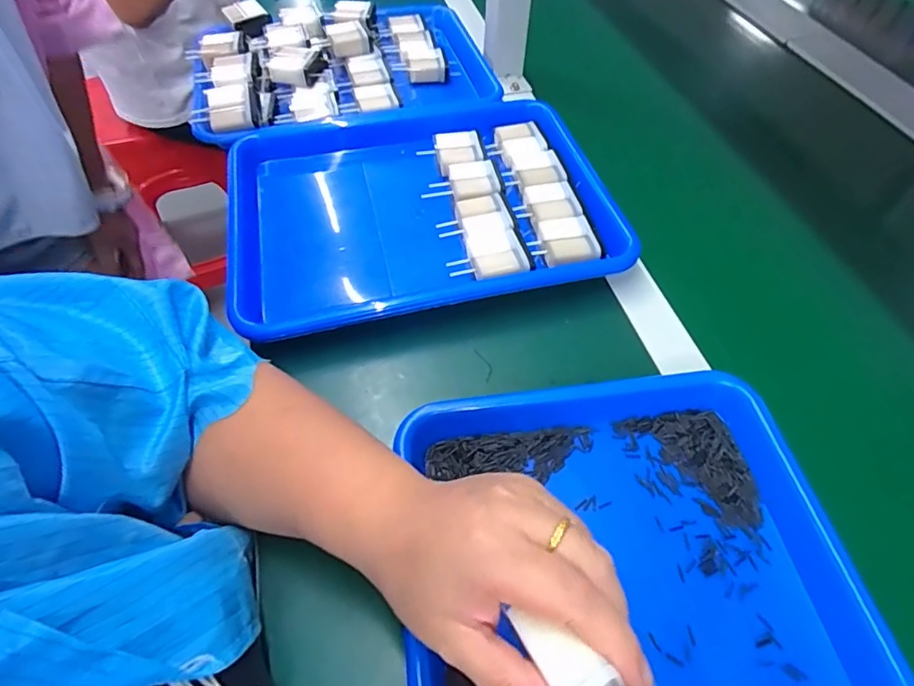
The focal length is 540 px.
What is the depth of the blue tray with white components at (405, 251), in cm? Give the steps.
Opposite edges: (225, 301), (630, 223)
Real span ≈ 38.4 cm
Span in the image = √((630 − 225)² + (301 − 223)²) = 412 px
Distance = focal length × real span / span in the image = 540 × 38.4 / 412 = 50.3 cm
